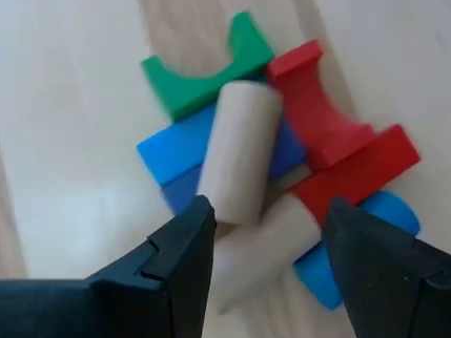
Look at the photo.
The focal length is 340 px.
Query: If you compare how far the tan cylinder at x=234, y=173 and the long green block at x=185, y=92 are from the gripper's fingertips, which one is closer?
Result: The tan cylinder.
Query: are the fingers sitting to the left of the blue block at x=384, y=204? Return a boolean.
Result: True
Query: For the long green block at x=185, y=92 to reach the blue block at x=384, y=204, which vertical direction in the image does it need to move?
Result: Down.
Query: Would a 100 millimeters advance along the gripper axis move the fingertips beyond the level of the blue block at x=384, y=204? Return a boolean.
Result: True
